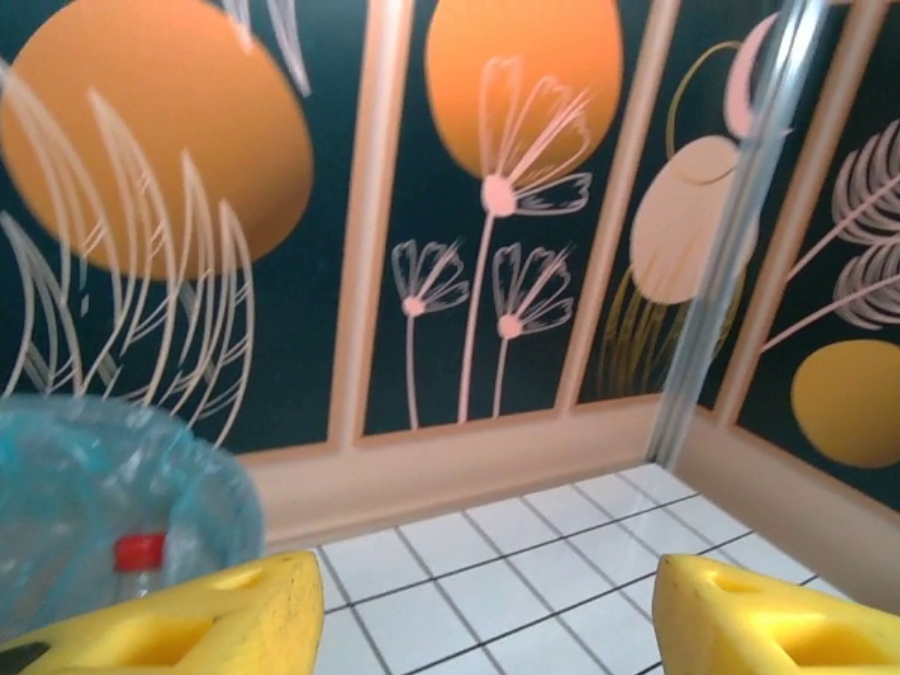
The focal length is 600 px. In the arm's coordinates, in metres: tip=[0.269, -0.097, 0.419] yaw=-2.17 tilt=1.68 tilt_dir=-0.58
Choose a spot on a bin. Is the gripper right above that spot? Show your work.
Bin: pixel (91, 482)
Going straight down, the gripper lands: below the picture
Error right in the picture ≈ -0.199 m
Error up in the picture ≈ 0.213 m
Picture right, in the arm's axes = (cos(yaw), sin(yaw)) = (cos(-2.17), sin(-2.17)) = (-0.564, -0.826)
Picture up, in the arm's axes = (-sin(yaw), cos(yaw)) = (0.826, -0.564)
Move = error right × picture right + error up × picture up = -0.199 × (-0.564, -0.826) + 0.213 × (0.826, -0.564) = (0.288, 0.044) m
Target = tip + move = (0.269, -0.097) + (0.288, 0.044) = (0.557, -0.053) m
Length of the move = √(0.288² + 0.044²) = 0.291 m
Lined up (within 0.02 m)? 0.291 ≥ 0.02, so no
